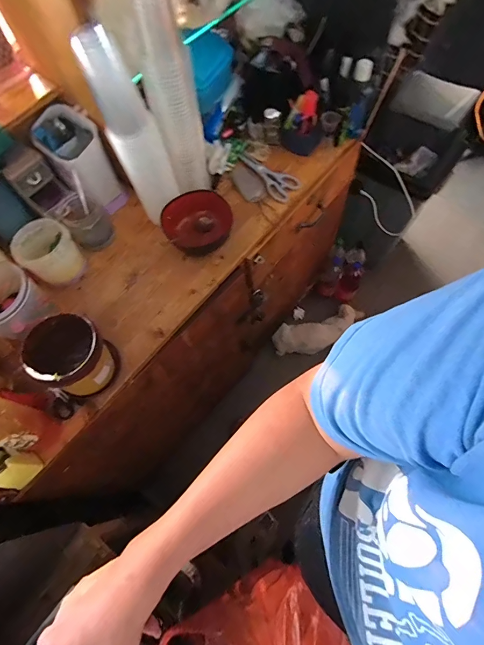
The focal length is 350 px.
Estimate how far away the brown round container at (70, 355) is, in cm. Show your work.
Endpoints: (20, 355), (118, 356)
Actual span: about 18.3 cm
Span in the image = sqrt((118 - 20)^2 + (356 - 355)^2) = 98 px
Distance = focal length * actual span / span in the image = 350 * 18.3 / 98 = 65.4 cm
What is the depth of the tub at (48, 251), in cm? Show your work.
Endpoints: (26, 224), (67, 285)
Actual span: about 16.2 cm
Span in the image = sqrt((67 - 26)^2 + (285 - 224)^2) = 73 px
Distance = focal length * actual span / span in the image = 350 * 16.2 / 73 = 77.7 cm
